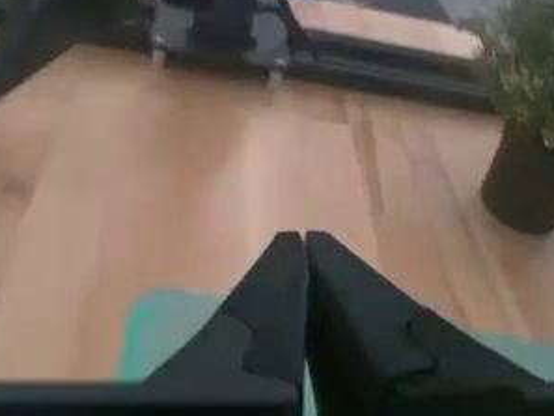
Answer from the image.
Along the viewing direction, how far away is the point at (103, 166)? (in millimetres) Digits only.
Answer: 423
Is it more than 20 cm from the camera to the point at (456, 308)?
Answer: yes
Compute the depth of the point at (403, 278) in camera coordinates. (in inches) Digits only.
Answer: 16.4
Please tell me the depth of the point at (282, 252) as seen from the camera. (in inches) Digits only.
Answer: 3.9
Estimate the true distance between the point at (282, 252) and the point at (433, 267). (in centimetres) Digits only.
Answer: 35.3
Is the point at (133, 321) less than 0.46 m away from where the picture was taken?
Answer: yes
